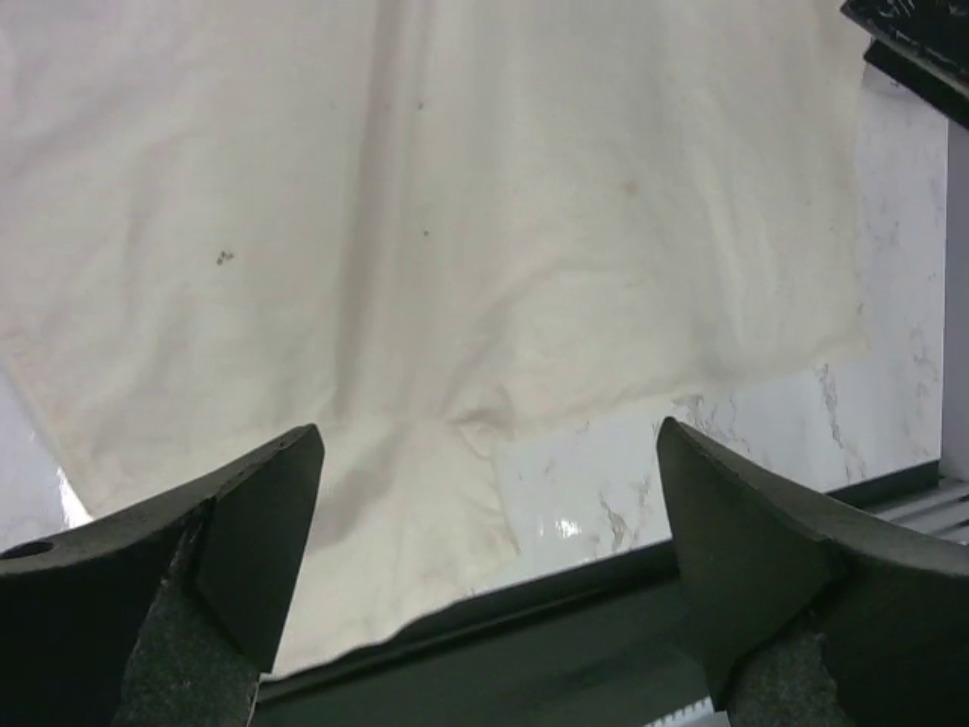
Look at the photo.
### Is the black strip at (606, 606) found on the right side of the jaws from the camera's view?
yes

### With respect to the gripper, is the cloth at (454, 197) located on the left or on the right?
left

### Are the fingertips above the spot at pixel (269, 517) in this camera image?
yes

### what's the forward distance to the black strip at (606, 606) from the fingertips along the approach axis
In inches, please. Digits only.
2.5

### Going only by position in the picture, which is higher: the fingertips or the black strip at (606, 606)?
the fingertips

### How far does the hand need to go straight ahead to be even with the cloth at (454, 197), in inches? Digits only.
9.5

